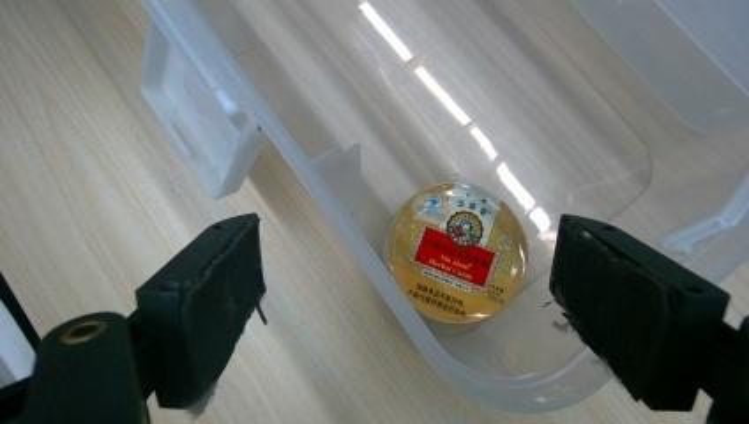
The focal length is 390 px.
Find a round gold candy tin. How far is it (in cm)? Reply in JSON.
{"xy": [456, 249], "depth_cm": 18.8}
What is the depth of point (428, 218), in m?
0.191
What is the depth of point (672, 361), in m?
0.064
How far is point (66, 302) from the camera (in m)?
0.203
